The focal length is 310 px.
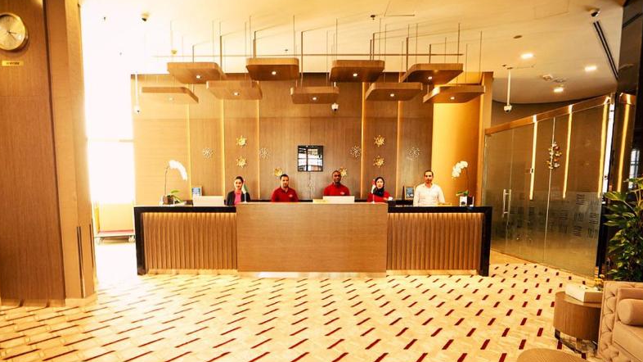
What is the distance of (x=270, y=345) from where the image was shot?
2.89 meters

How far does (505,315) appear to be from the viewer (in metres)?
3.66

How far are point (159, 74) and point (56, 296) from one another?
19.2ft

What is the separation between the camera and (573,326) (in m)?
2.89

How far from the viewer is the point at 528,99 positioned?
36.2 ft

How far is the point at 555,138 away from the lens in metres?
6.14

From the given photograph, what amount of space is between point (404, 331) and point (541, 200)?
4959mm

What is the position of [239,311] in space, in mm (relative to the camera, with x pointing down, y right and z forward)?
(1623, -1025, 3673)

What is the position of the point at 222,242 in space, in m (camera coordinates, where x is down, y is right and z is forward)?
(1.04, -1.69, 5.09)

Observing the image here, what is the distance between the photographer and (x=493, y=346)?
2.93m

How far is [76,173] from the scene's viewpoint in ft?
12.4

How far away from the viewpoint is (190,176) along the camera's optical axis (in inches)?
313

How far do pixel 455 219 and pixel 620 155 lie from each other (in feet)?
8.74

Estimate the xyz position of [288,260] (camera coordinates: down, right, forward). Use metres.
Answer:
(1.31, -0.55, 4.92)

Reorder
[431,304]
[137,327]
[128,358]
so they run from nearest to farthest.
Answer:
1. [128,358]
2. [137,327]
3. [431,304]

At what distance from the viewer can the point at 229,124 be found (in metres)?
8.00

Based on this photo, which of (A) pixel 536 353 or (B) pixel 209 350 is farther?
(B) pixel 209 350

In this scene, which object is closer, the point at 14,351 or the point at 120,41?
the point at 14,351

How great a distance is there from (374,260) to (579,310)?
2.66 meters

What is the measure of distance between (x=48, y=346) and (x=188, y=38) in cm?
550

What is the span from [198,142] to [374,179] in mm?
4669

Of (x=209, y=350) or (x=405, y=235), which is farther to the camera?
(x=405, y=235)

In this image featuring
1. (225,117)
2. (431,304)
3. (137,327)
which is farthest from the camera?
(225,117)
